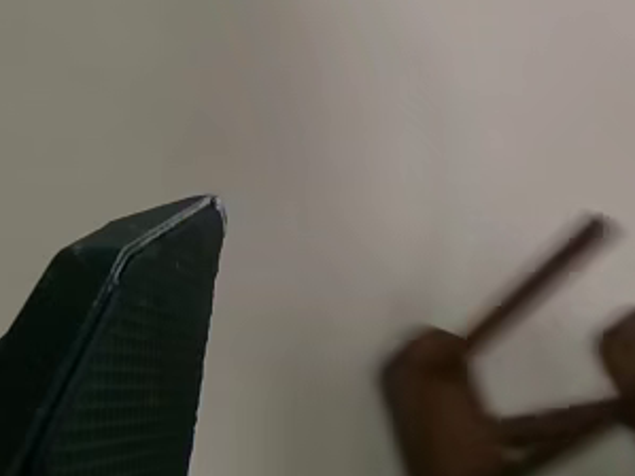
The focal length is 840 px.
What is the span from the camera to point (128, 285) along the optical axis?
0.077 m

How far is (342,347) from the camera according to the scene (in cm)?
25.2

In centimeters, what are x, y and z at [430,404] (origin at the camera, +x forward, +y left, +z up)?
(23.4, -3.2, -4.6)

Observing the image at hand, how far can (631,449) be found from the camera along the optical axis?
0.273 m

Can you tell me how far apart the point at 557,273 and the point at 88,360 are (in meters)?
0.156

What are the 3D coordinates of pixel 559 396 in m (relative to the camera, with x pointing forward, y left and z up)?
(0.275, -0.080, -0.052)

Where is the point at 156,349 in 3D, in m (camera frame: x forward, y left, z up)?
(0.083, 0.015, -0.010)

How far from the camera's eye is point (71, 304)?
0.242 feet

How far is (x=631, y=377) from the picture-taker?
0.279 meters

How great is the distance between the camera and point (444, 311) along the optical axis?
27.4 cm

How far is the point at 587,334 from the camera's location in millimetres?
293

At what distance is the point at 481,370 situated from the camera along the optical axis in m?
0.268

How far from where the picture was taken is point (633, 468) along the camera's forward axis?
26.9 cm
